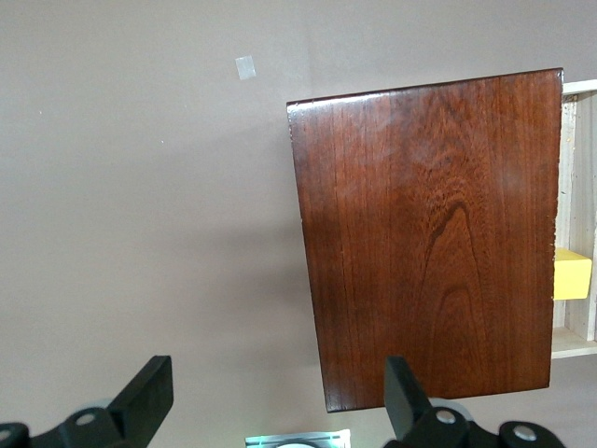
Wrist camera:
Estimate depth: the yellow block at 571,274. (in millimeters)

The depth is 421 mm.

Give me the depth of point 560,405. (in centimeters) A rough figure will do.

Its depth is about 66 cm.

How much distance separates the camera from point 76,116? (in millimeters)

Depth: 532 mm.

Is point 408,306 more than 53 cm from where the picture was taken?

no

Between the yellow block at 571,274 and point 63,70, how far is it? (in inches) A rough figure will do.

Straight line: 29 in.

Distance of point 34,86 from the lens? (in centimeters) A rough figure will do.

That's 52 cm.

